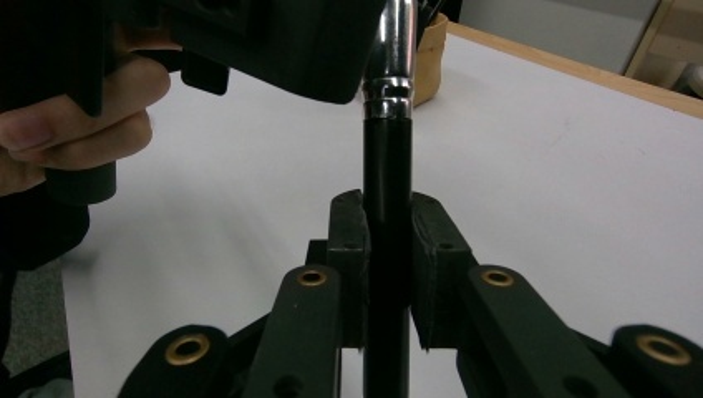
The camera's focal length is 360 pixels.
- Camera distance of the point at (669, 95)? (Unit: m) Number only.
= 0.40
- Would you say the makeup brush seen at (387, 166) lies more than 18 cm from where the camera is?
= No.
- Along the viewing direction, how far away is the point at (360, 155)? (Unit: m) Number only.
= 0.30
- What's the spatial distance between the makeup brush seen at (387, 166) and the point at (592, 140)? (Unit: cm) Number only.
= 31
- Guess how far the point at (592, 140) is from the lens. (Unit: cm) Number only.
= 31
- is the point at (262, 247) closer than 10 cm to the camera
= No.
